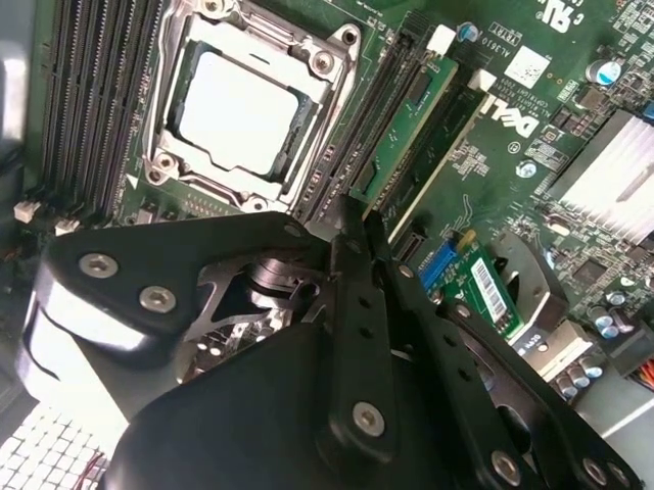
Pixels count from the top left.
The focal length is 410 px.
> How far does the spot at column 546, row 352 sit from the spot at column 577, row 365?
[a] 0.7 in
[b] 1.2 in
[b] 1.2 in
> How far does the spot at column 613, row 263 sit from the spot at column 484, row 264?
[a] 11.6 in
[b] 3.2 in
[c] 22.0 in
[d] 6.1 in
[b] 3.2 in
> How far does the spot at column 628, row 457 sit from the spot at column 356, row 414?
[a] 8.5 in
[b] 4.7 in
[a] 8.5 in
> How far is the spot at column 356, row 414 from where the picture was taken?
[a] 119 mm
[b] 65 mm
[b] 65 mm
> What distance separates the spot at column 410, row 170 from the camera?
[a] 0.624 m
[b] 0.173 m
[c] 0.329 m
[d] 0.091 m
[b] 0.173 m
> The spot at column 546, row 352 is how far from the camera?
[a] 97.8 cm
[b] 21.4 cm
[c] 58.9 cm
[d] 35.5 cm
[b] 21.4 cm
